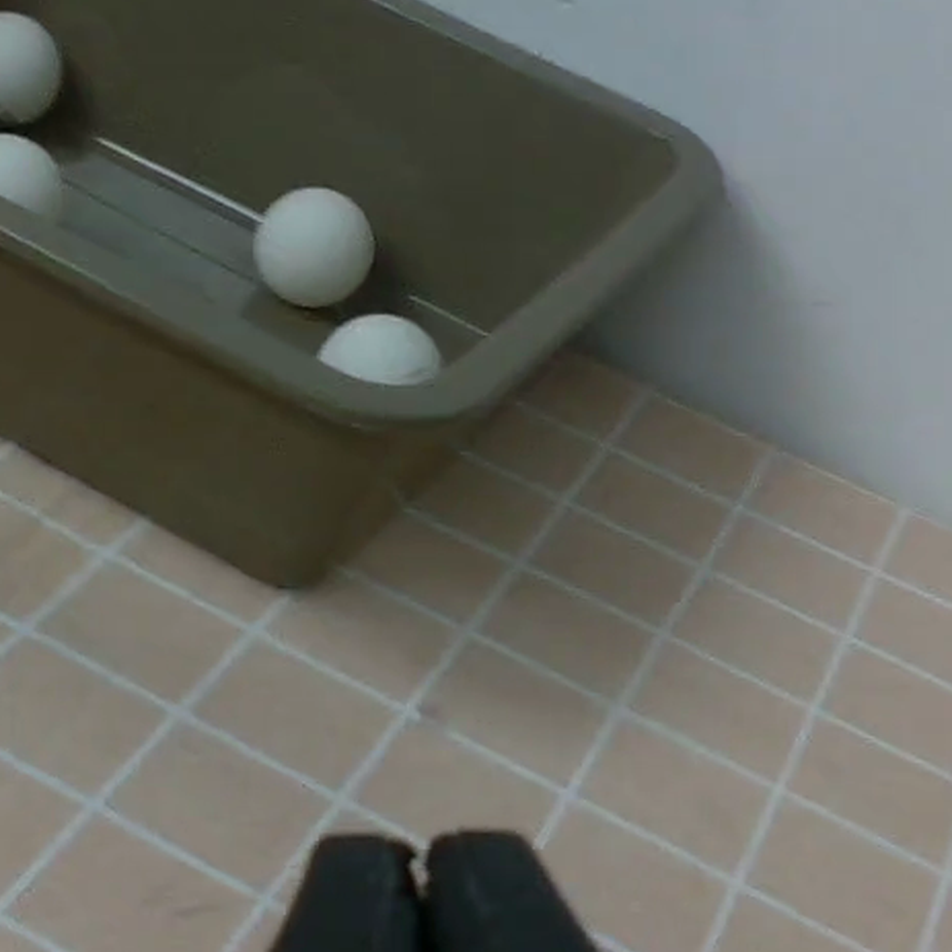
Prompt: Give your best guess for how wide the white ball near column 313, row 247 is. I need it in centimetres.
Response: The white ball near column 313, row 247 is roughly 3.9 cm across.

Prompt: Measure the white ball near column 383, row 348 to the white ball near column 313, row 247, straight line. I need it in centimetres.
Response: The real-world distance between the white ball near column 383, row 348 and the white ball near column 313, row 247 is approximately 7.2 cm.

